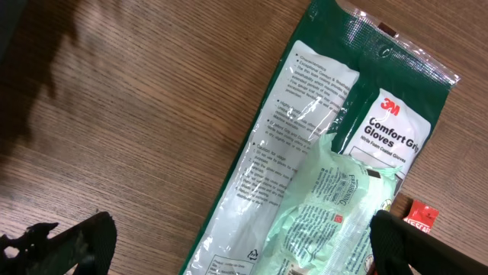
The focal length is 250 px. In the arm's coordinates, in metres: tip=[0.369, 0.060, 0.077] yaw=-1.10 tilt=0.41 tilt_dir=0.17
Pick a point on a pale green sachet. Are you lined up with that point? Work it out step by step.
Pale green sachet: at (339, 190)
Where the gripper would land: (228, 176)
Gap right in the image ≈ 0.065 m
Gap up in the image ≈ 0.000 m
Image right, in the arm's axes = (cos(yaw), sin(yaw)) = (cos(-1.10), sin(-1.10)) = (0.454, -0.891)
Image up, in the arm's axes = (-sin(yaw), cos(yaw)) = (0.891, 0.454)
Move = gap right × image right + gap up × image up = 0.065 × (0.454, -0.891) + 0.000 × (0.891, 0.454) = (0.030, -0.058) m
New position = tip + move = (0.369, 0.060) + (0.030, -0.058) = (0.399, 0.002) m
Length of the move = √(0.030² + (-0.058)²) = 0.065 m
Lined up (within 0.02 m)? 0.065 ≥ 0.02, so no
